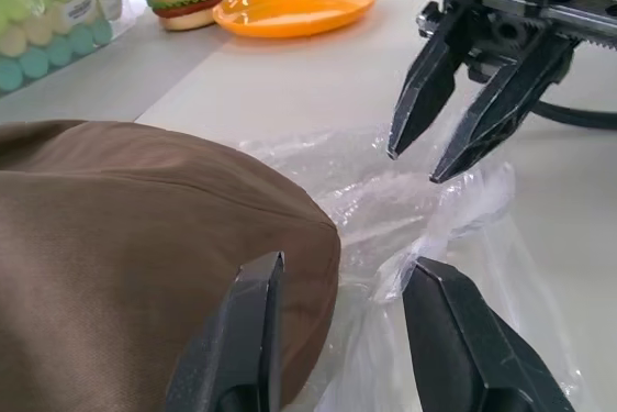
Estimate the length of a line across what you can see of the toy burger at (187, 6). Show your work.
Real size ≈ 7.6 cm
Endpoints: (150, 6), (213, 6)
Size in pixels = 213 − 150 = 63 px
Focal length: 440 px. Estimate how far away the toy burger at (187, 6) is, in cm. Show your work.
Distance from the camera = focal length × real size ÷ size in pixels = 440 × 7.6 ÷ 63 = 53.1 cm
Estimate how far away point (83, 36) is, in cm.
48.4
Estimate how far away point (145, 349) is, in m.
0.10
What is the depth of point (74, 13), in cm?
46.0
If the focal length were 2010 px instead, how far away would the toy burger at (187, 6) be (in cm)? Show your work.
Distance from the camera = focal length × real size ÷ size in pixels = 2010 × 7.6 ÷ 63 = 242.5 cm
